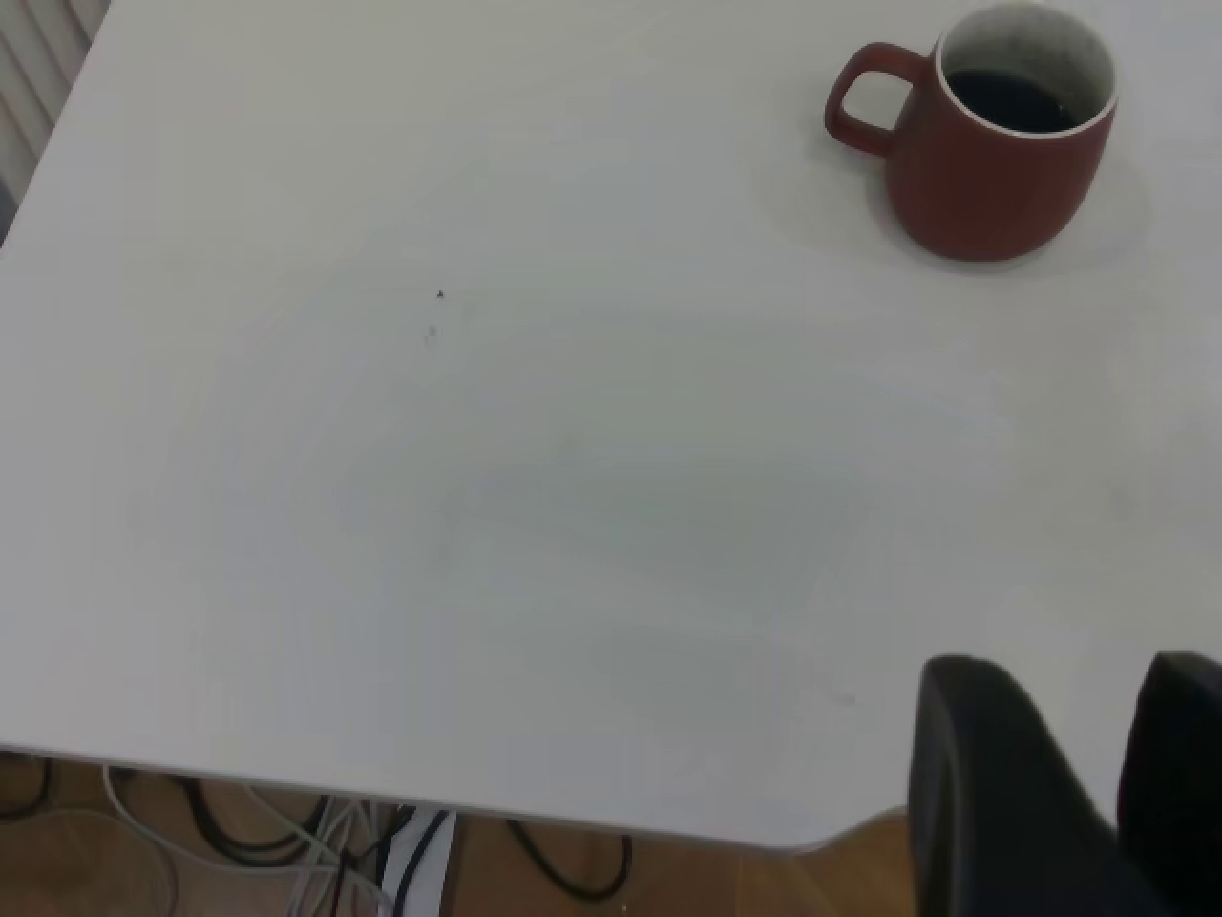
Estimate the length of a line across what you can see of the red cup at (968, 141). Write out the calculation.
Real size ≈ 10.7 cm
Edge pixels: (887, 167), (1116, 96)
Apparent size = √((1116 − 887)² + (167 − 96)²) = 240 px
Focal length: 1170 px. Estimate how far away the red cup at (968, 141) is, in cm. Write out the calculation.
Depth = focal length × real size ÷ apparent size = 1170 × 10.7 ÷ 240 = 52.2 cm
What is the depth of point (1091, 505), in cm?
52.1
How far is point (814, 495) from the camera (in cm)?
52.4
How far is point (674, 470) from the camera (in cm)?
52.9
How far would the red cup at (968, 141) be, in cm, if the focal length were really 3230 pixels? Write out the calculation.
Depth = focal length × real size ÷ apparent size = 3230 × 10.7 ÷ 240 = 144.0 cm
